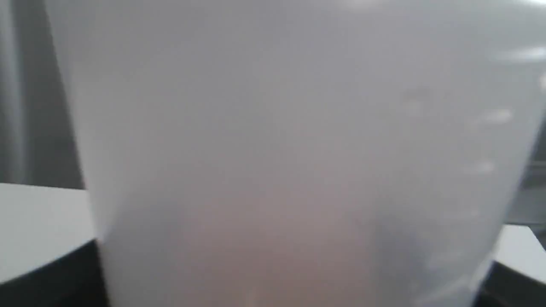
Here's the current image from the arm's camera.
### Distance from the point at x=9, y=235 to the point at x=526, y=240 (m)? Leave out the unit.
0.75

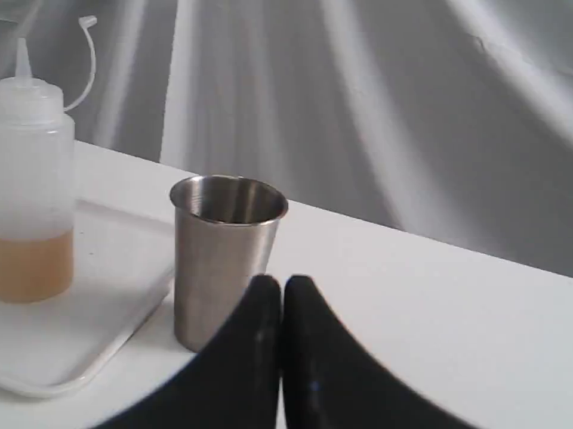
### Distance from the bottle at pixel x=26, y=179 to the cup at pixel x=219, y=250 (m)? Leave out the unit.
0.14

